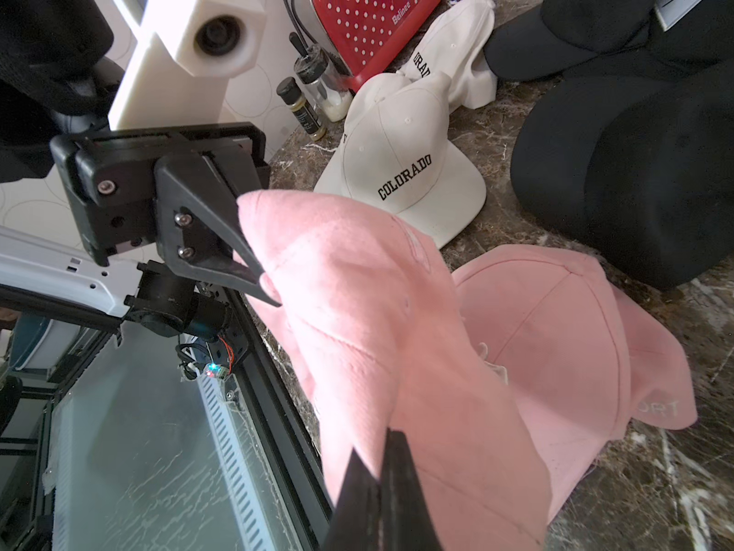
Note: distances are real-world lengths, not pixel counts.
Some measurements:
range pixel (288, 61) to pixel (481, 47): 45.4 centimetres
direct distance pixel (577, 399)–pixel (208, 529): 45.8 centimetres
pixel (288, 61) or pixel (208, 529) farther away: Pixel (288, 61)
